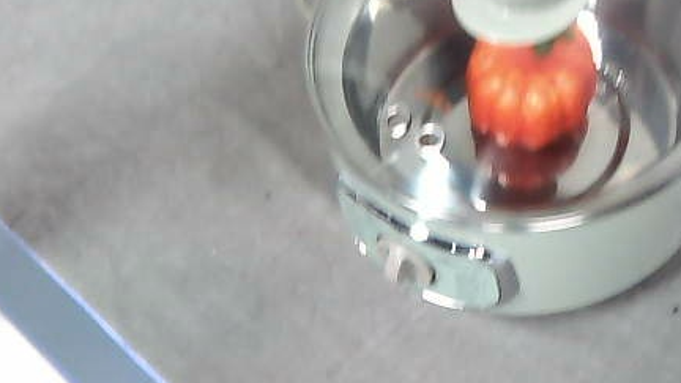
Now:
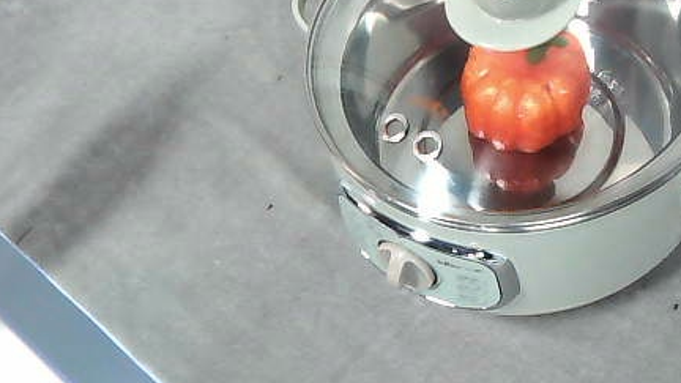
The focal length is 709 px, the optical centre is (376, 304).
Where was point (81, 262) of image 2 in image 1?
[74, 248]
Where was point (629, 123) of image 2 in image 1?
[635, 122]
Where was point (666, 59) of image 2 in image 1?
[675, 56]
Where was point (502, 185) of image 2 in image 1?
[503, 182]
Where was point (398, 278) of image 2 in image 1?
[396, 274]
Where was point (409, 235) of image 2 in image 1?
[408, 231]
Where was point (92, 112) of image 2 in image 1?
[88, 94]
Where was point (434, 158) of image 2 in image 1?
[436, 152]
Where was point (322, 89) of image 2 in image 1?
[323, 76]
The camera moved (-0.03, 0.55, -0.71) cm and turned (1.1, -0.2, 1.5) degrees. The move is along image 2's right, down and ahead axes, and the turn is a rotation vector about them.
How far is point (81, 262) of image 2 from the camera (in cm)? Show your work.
Same point in image 1: (74, 248)
Lens distortion: small
Corrected for the turn = (74, 248) rotated by (-1.1, 0.2, -1.5) degrees = (76, 270)
Disparity in y = 270 − 262 = 8 px, too small to triangulate
Depth ≈ 56.2 cm
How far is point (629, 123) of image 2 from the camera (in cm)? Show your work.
Same point in image 1: (635, 122)
Lens distortion: small
Corrected for the turn = (635, 122) rotated by (-1.1, 0.2, -1.5) degrees = (632, 130)
Disparity in y = 130 − 123 = 7 px, too small to triangulate
Depth ≈ 48.7 cm
